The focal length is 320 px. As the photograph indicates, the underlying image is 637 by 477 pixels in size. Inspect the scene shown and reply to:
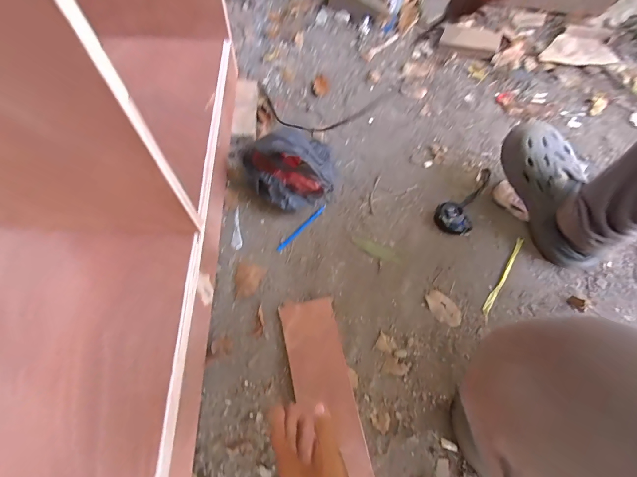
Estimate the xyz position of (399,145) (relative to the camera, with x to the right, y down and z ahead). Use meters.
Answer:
(0.196, -0.227, 0.782)

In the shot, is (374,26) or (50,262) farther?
(374,26)

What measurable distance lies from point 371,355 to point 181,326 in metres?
0.317

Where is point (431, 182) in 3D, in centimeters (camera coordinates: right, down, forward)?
(26.0, -12.8, 73.9)

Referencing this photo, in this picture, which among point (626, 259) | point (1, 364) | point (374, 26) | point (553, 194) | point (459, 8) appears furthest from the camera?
point (374, 26)

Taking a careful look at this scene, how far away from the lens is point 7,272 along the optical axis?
506mm

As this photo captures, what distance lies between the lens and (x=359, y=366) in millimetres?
554

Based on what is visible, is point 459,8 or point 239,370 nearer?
point 459,8

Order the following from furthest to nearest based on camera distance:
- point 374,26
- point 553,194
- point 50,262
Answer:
point 374,26
point 553,194
point 50,262

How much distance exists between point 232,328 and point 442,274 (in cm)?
41.1

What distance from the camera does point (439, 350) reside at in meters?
0.570

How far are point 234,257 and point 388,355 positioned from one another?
1.137 ft

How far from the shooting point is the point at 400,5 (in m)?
1.028

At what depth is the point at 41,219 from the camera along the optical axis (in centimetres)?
50.4

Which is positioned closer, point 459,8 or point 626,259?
point 459,8

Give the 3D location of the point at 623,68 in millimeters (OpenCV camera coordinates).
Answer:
(808, -449, 854)

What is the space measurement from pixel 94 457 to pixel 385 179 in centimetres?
68.1

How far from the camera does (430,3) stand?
1018 mm

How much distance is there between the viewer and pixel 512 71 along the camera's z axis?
2.876ft

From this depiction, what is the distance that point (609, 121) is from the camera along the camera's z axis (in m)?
0.791

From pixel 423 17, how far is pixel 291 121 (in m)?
0.574

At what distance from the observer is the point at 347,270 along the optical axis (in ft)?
2.057

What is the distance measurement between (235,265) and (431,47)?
82.9 centimetres
